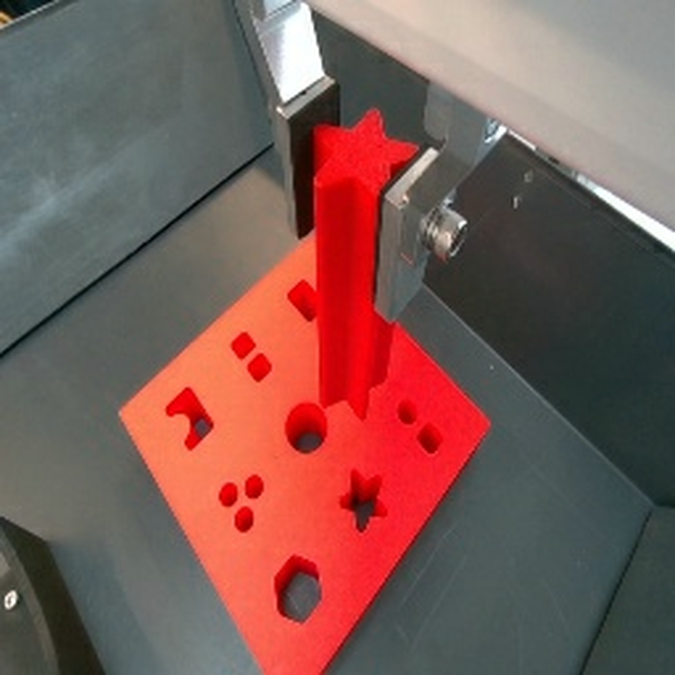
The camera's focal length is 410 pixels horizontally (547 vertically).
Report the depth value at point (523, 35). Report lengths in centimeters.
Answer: It's about 6.5 cm away.
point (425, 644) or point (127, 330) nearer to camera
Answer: Should be point (425, 644).
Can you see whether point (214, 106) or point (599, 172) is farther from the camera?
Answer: Point (214, 106) is the farther one.
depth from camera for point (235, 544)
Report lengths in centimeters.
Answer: I'd say 30.8 cm.
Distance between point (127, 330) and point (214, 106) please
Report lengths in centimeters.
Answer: About 23.6 cm, straight-line.
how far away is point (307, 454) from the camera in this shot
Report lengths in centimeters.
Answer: Close to 33.8 cm.
